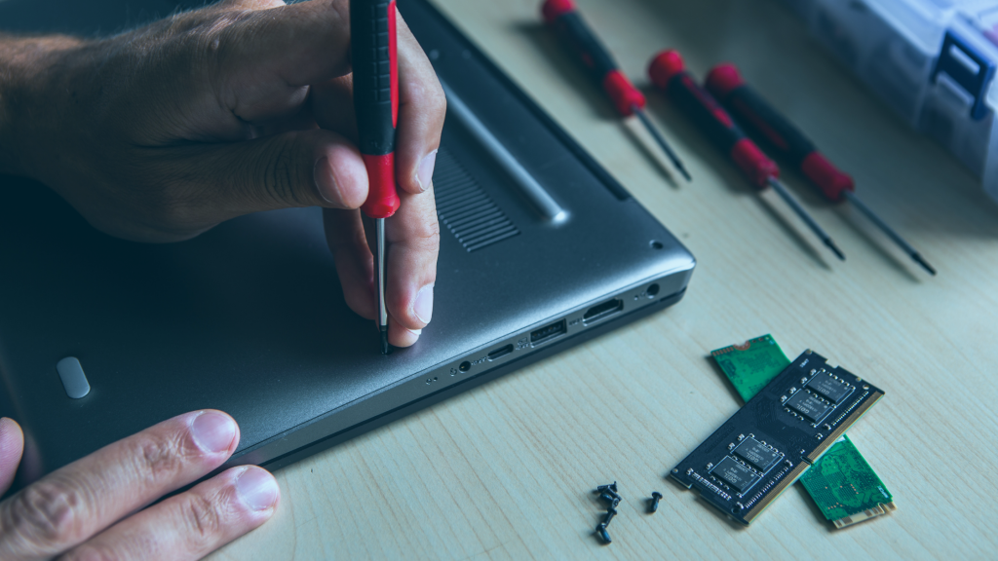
The estimate for the length of the green circuit board at column 836, row 465 is 7.0 cm.
The true length of the memory module at column 776, row 436, not its pixel size, is 6.3 cm.
The memory module at column 776, row 436 is roughly 2.9 cm across.
Side to side, the width of the red and black screwdriver at column 794, row 146 is about 1.3 cm.
Along its longest axis, the metal screwdriver rod at column 381, row 285 measures 4.4 cm.
From the lens, the red and black screwdriver at column 794, row 146 is about 40.0 cm away.
In reality, the green circuit board at column 836, row 465 is 1.9 cm wide.
